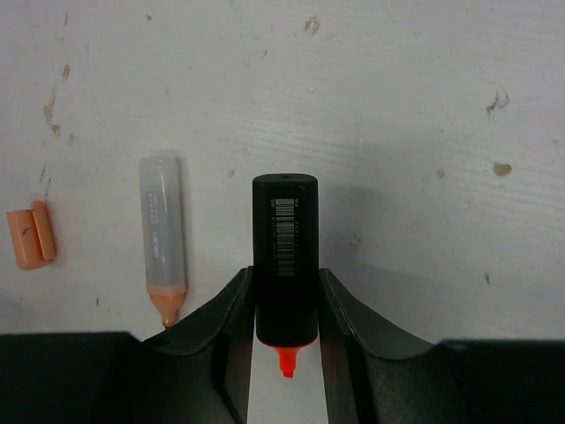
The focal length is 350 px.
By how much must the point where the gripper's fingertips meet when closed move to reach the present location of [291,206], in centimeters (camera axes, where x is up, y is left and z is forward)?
(2.2, -0.2, -2.2)

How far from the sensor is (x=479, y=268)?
5.96 inches

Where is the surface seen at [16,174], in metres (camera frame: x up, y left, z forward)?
(0.031, 0.194, 0.244)

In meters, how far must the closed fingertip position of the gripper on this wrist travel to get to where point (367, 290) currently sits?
0.048

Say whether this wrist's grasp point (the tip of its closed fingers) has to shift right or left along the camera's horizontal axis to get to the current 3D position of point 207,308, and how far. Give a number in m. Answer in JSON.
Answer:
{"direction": "left", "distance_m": 0.021}

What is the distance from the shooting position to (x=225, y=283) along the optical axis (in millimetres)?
196

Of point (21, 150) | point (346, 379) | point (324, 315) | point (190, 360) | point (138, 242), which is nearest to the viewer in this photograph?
point (190, 360)

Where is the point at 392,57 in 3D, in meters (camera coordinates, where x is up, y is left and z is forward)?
(0.071, -0.046, 0.154)

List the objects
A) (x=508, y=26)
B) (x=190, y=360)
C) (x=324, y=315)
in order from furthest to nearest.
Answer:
(x=508, y=26), (x=324, y=315), (x=190, y=360)

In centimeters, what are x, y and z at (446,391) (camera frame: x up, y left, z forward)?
(-1.8, -1.6, 3.5)

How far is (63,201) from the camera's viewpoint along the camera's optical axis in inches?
9.11

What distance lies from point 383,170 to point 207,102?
100mm

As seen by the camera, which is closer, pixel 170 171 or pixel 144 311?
pixel 170 171

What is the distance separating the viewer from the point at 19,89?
9.21 inches

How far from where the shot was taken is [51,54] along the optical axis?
0.725 ft

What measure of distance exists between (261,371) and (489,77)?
0.183m

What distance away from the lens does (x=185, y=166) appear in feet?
0.641

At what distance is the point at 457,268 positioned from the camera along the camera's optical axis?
0.155 m

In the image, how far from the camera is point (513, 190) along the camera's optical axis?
0.472ft

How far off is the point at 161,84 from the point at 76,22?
0.075 meters

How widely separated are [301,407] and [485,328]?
10.4 cm

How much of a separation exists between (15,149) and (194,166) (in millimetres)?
149

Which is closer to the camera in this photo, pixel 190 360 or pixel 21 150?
pixel 190 360

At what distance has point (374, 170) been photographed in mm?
162

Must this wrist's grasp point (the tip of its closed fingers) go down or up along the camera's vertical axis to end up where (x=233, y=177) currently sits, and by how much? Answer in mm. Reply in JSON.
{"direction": "up", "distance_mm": 39}

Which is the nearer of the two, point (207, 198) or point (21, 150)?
point (207, 198)

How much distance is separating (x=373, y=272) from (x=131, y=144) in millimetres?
158
